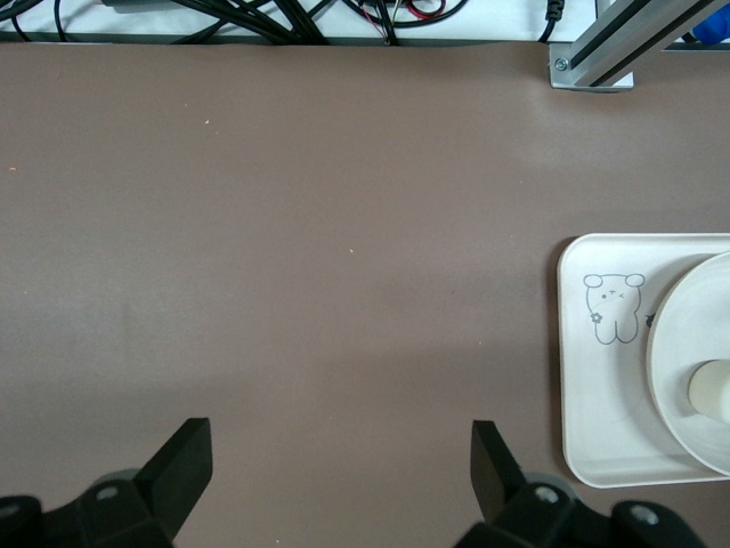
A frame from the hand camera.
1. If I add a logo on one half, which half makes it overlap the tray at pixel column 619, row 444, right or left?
right
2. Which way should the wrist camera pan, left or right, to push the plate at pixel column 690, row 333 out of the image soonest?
left
